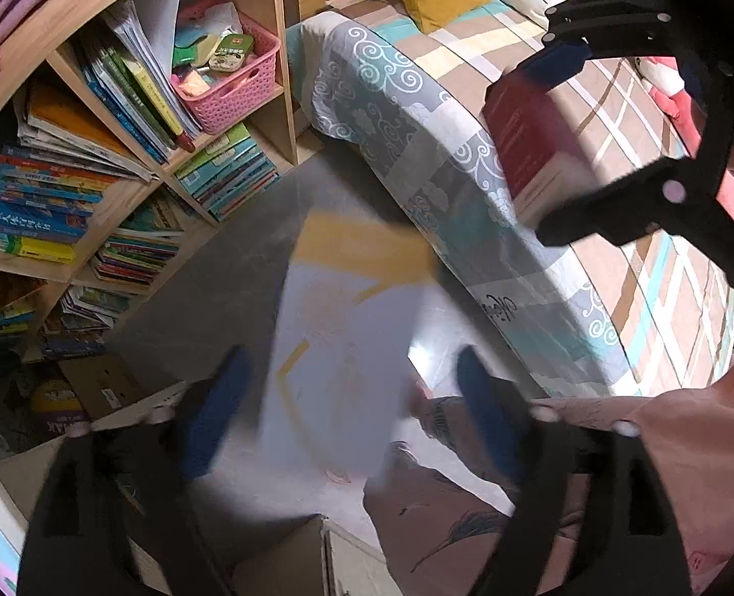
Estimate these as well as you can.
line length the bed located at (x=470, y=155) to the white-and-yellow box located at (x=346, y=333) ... 49 centimeters
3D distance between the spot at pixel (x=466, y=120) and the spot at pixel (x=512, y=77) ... 43 centimeters
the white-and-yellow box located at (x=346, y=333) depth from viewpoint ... 9 centimeters
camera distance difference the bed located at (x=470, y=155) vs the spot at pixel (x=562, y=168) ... 39 centimeters
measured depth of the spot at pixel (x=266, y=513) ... 78 centimeters
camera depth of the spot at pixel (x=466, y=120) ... 45 centimeters
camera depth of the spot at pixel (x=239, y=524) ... 75 centimeters
